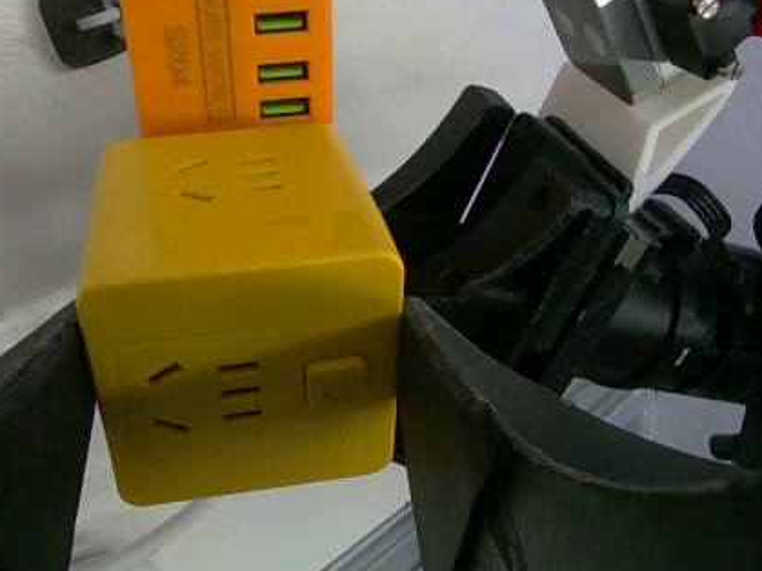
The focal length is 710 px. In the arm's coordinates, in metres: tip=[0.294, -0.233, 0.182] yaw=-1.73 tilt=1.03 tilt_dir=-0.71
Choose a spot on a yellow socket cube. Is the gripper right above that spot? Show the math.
Yellow socket cube: at (242, 273)
Going straight down, the gripper lands at: (252, 304)
Error right in the picture ≈ -0.019 m
Error up in the picture ≈ 0.010 m
Picture right, in the arm's axes = (cos(yaw), sin(yaw)) = (cos(-1.73), sin(-1.73)) = (-0.159, -0.987)
Picture up, in the arm's axes = (-sin(yaw), cos(yaw)) = (0.987, -0.159)
Move = error right × picture right + error up × picture up = -0.019 × (-0.159, -0.987) + 0.010 × (0.987, -0.159) = (0.013, 0.017) m
New position = tip + move = (0.294, -0.233) + (0.013, 0.017) = (0.307, -0.216) m
Distance to move = √(0.013² + 0.017²) = 0.021 m
Lined up (within 0.02 m)? 0.021 ≥ 0.02, so no
